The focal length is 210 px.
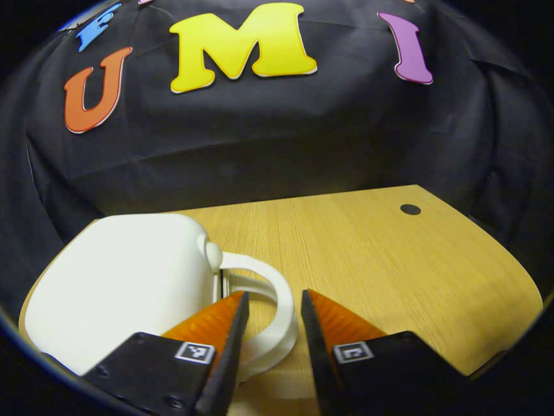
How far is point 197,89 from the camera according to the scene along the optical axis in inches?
14.06

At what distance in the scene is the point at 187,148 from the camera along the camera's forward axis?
0.42 meters

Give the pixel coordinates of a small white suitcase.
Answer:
[120, 283]

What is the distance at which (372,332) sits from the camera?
7.7cm

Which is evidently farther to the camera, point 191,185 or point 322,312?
point 191,185

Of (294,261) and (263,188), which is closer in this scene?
(294,261)

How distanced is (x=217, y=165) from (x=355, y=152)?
1.091 feet

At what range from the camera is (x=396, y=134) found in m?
0.43

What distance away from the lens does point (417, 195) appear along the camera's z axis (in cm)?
45.9

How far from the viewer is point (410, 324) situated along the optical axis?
0.16 meters

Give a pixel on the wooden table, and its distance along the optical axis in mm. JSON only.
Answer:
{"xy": [384, 263], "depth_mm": 269}

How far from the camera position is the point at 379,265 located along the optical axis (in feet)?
0.88

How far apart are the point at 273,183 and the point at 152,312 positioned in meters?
0.41

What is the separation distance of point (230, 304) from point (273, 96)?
0.43m

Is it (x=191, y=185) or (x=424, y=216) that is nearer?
(x=424, y=216)

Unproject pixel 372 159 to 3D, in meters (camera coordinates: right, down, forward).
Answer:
(0.242, -0.141, 0.466)

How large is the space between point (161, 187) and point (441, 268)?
622mm

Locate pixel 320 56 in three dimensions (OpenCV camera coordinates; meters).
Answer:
(0.097, -0.389, 0.330)

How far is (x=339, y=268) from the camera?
0.28 m
